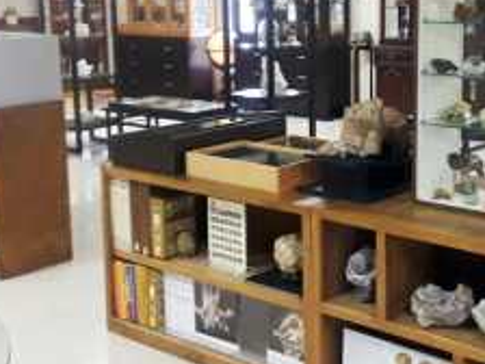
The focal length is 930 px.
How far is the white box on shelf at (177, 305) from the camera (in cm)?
380.1
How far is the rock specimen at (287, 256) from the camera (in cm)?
343.6
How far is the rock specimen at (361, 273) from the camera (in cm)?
322.1
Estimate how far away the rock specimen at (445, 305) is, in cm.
297.5
